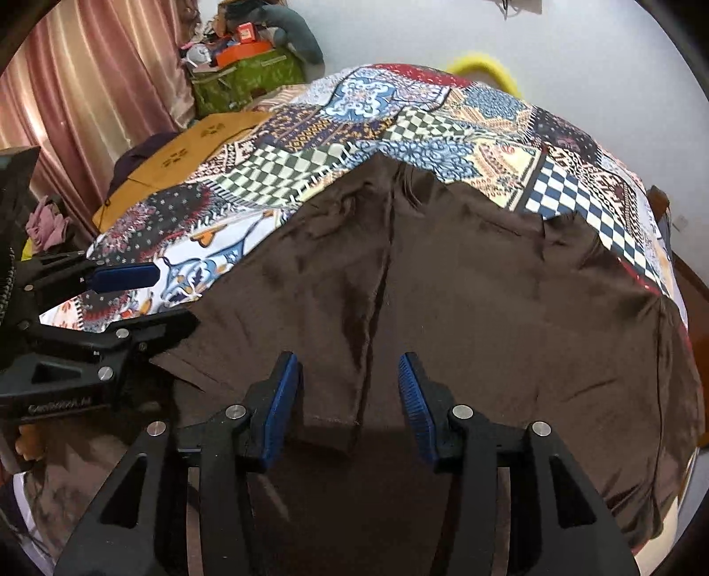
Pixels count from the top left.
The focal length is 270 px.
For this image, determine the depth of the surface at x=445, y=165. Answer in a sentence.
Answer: Along the camera's viewing axis, the surface at x=445, y=165 is 21.8 centimetres out.
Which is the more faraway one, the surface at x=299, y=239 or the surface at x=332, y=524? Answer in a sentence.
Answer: Of the two, the surface at x=299, y=239 and the surface at x=332, y=524, the farther is the surface at x=299, y=239.
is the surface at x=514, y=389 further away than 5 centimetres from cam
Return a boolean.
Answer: true
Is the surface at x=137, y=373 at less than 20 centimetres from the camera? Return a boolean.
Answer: true
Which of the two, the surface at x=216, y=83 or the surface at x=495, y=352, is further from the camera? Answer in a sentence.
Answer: Given the surface at x=216, y=83 and the surface at x=495, y=352, the farther one from the lens is the surface at x=216, y=83.
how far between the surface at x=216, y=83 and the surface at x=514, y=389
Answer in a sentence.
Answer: The straight-line distance between the surface at x=216, y=83 and the surface at x=514, y=389 is 167.1 centimetres.
